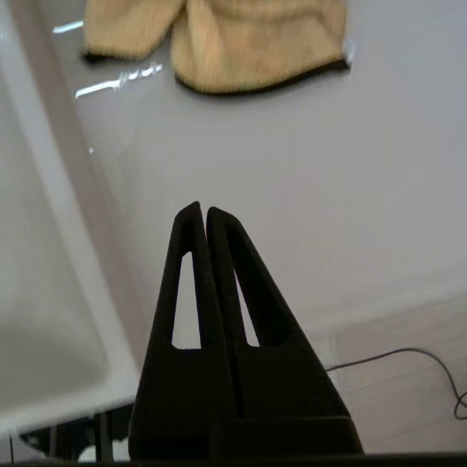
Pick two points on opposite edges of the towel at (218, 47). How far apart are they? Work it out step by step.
Physical span ≈ 16.2 cm
Endpoints: (84, 47), (344, 47)
Span in the image = 344 - 84 = 260 px
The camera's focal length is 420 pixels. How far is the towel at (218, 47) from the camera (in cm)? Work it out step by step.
Distance from the camera = focal length × physical span / span in the image = 420 × 16.2 / 260 = 26.2 cm
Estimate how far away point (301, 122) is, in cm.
27.7
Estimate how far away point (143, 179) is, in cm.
28.4
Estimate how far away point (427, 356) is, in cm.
125.1
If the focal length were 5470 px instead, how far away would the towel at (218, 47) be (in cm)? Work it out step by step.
Distance from the camera = focal length × physical span / span in the image = 5470 × 16.2 / 260 = 340.8 cm
